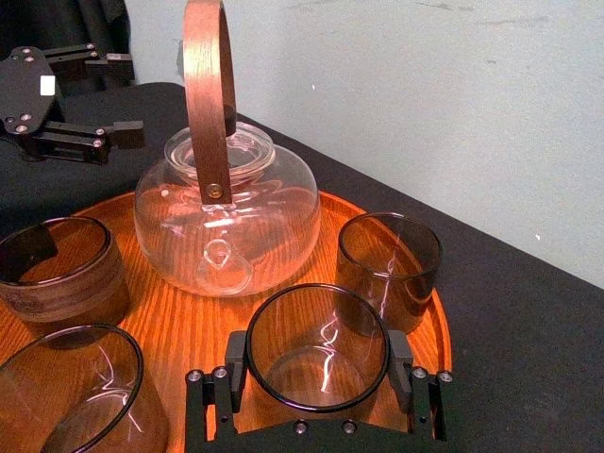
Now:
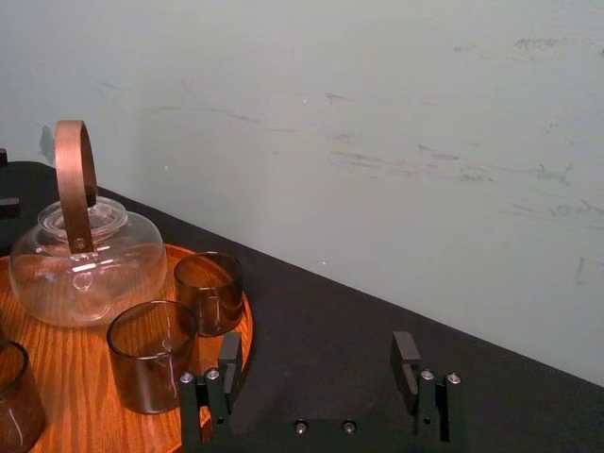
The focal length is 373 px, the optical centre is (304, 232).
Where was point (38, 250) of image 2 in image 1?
[164, 193]
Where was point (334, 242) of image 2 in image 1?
[566, 208]
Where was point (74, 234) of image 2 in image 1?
[207, 175]
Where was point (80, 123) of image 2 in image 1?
[218, 2]
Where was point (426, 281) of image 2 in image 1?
out of view
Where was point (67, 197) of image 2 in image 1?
[199, 120]
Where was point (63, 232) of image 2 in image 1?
[193, 171]
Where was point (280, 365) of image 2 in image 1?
[491, 407]
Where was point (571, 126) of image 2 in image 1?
out of view
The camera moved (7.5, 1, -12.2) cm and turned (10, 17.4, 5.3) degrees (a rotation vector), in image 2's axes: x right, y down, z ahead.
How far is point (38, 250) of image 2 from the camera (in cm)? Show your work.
In image 1: (164, 193)
Lens distortion: small
Corrected for the turn = (164, 193) rotated by (-10, -17.4, -5.3) degrees = (12, 279)
Parallax in y = 279 - 250 = 29 px
Pixels from centre = 279 - 232 = 47 px
Depth = (focal length × move down - pixels from centre × move ahead) / parallax = (373 × 1 - 47 × (-12.2)) / 29 = (373 - (-573.4)) / 29 = 946.4 / 29 = 32.6 cm
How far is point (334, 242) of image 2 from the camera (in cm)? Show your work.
In image 1: (566, 208)
Lens distortion: small
Corrected for the turn = (566, 208) rotated by (-10, -17.4, -5.3) degrees = (423, 256)
Parallax in x = 423 - 334 = 89 px
Pixels from centre = 423 - 304 = 119 px
Depth = (focal length × move right - pixels from centre × move ahead) / parallax = (373 × 7.5 - 119 × (-12.2)) / 89 = (2797.5 - (-1451.8)) / 89 = 4249.3 / 89 = 47.7 cm
